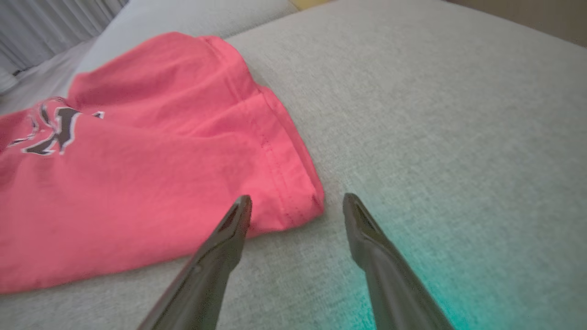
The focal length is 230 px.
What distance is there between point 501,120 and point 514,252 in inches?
3.11

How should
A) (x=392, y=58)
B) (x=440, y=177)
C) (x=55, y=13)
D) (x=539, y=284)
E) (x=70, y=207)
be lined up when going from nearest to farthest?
1. (x=539, y=284)
2. (x=440, y=177)
3. (x=70, y=207)
4. (x=392, y=58)
5. (x=55, y=13)

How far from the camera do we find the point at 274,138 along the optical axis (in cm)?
13.5

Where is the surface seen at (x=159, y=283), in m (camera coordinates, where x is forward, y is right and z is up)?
(0.104, -0.062, -0.047)

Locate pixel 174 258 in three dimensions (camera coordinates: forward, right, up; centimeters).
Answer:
(11.4, -6.1, -3.8)

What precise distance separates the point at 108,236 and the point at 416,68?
22.7cm

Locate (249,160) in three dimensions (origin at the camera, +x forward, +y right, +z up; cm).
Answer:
(13.5, -2.7, 1.4)

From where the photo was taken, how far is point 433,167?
0.368ft

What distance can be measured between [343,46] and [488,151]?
151 mm

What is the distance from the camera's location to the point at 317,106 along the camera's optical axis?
0.156 m

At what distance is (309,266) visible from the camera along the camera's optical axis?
0.309 ft

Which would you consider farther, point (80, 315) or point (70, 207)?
point (70, 207)

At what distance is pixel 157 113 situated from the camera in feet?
0.567

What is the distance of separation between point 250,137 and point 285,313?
0.099 m

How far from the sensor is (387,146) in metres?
0.125

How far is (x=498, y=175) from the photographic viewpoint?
4.08 inches

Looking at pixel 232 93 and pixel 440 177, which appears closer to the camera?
pixel 440 177

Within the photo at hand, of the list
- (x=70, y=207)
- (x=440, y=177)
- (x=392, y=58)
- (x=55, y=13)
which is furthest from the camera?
(x=55, y=13)

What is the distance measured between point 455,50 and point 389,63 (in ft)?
0.174

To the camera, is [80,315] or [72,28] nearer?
[80,315]

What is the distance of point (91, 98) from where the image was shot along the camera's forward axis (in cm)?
20.5

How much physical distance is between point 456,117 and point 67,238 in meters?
0.234

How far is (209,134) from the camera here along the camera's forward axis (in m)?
0.152
